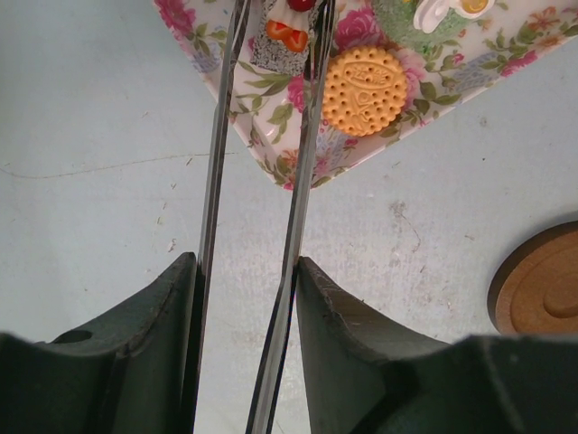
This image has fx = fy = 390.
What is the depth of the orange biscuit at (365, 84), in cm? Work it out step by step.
True size ≈ 4.8 cm
Edge pixels: (359, 137), (371, 45)
Apparent size = √((371 − 359)² + (137 − 45)²) = 93 px
Depth = focal length × true size ÷ apparent size = 390 × 4.8 ÷ 93 = 20.1 cm
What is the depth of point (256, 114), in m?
0.227
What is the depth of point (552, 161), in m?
0.241
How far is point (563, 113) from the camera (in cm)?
22.9
